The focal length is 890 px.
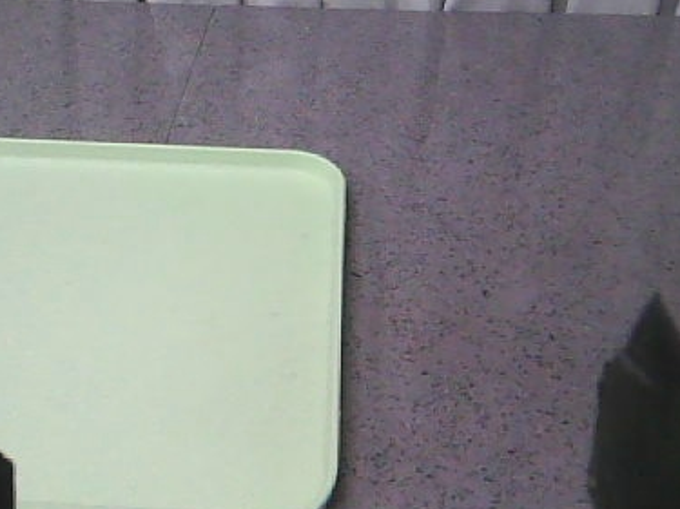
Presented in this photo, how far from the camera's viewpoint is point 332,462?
14.05 inches

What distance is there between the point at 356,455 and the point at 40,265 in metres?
0.193

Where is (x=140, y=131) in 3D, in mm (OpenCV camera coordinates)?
(-130, -80, 571)

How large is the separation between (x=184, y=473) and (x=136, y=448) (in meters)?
0.024

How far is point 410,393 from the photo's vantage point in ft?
1.313

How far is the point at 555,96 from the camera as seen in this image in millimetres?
622

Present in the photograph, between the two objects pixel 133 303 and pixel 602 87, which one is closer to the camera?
pixel 133 303

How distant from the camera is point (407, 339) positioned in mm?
427

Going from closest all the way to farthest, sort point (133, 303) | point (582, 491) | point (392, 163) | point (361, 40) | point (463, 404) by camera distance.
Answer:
point (582, 491), point (463, 404), point (133, 303), point (392, 163), point (361, 40)

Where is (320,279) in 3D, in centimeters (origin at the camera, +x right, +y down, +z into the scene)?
(-1.0, 1.3, 45.4)

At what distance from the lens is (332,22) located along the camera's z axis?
719 mm

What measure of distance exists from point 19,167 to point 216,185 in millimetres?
121

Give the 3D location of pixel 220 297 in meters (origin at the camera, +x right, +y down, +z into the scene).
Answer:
(-0.059, 0.021, 0.439)

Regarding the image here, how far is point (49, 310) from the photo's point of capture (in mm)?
425

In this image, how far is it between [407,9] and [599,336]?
0.398 m

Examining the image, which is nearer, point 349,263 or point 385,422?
point 385,422

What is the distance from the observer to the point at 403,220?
0.503 meters

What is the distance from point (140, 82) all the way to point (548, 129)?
0.932ft

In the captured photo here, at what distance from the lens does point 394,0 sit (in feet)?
2.436

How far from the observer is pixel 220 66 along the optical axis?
652mm

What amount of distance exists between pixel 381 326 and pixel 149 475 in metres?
0.132

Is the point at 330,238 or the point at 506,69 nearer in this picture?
the point at 330,238

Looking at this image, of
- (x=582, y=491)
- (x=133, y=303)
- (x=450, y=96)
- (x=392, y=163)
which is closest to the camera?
(x=582, y=491)
